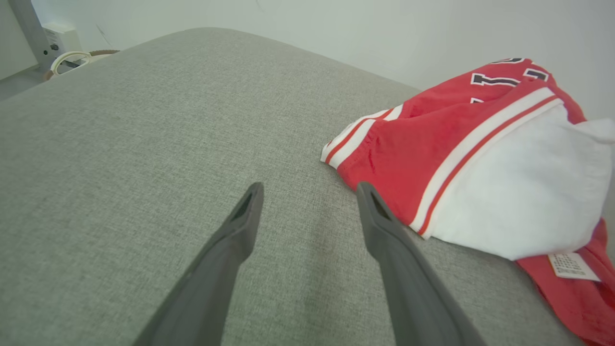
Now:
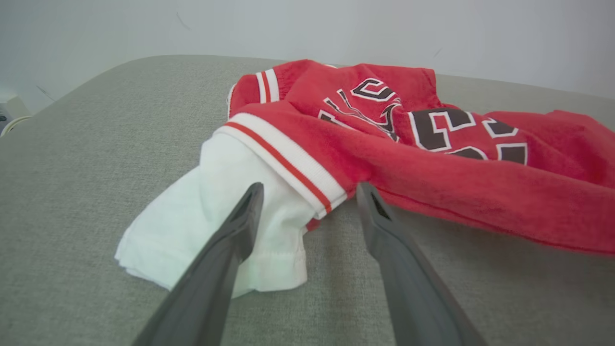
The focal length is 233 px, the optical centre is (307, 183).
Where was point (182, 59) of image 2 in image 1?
[260, 40]
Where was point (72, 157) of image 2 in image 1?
[157, 113]
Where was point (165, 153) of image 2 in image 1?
[253, 134]
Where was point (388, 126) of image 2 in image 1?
hidden
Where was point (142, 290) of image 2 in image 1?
hidden
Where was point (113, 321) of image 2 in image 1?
hidden
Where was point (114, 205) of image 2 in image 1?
[202, 176]
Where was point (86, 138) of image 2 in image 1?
[171, 96]
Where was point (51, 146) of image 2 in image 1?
[134, 95]
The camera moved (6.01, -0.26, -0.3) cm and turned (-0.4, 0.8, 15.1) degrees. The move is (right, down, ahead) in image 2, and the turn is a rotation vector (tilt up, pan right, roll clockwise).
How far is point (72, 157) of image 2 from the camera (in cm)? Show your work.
Match in image 1: (157, 113)
Lens distortion: too large to triangulate
Depth: about 17.7 cm
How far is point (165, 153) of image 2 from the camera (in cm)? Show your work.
Match in image 1: (253, 134)
Lens distortion: small
Corrected for the turn = (253, 134) rotated by (0.4, -0.8, -15.1) degrees = (238, 148)
Disparity in x = 238 - 165 = 73 px
Pixels from centre = 238 - 307 = -69 px
Depth = (focal length * move right - pixels from centre * move ahead) / disparity = (233 * 6.01 - (-69) * (-0.3)) / 73 = (1400.33 - 20.7) / 73 = 1379.63 / 73 = 18.9 cm
